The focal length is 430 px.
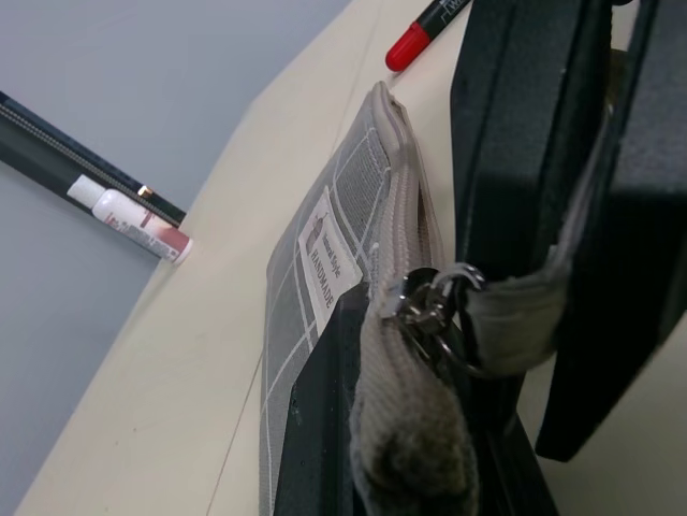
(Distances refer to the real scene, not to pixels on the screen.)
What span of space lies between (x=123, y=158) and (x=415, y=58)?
27.20 inches

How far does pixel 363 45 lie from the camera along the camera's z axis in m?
0.443

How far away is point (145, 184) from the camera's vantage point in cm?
83.2

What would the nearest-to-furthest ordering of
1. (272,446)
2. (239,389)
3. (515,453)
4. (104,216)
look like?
(515,453) → (272,446) → (239,389) → (104,216)

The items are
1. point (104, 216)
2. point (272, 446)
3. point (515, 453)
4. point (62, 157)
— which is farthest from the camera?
point (62, 157)

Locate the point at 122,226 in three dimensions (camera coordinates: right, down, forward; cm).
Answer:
(-24.3, -3.7, 46.6)

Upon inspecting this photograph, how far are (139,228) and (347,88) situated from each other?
0.899 ft

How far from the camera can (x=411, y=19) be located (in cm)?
36.6

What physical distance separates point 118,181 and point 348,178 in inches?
30.22

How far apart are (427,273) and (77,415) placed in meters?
0.511

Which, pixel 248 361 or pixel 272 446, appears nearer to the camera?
pixel 272 446

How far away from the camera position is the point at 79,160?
0.752m

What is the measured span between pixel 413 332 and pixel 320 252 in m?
0.092

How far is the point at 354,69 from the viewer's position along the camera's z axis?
16.35 inches

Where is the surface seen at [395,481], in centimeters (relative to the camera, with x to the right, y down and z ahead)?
(0.7, 2.8, 5.4)

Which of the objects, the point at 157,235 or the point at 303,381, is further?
the point at 157,235

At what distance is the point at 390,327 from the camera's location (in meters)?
0.062

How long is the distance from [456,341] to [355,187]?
0.096 m

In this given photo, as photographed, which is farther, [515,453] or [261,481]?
[261,481]

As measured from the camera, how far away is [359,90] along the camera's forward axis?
0.363 meters

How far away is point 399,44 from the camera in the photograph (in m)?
0.301

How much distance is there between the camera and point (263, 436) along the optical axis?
172 mm

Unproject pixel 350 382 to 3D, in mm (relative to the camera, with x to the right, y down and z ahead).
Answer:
(1, 18, 62)
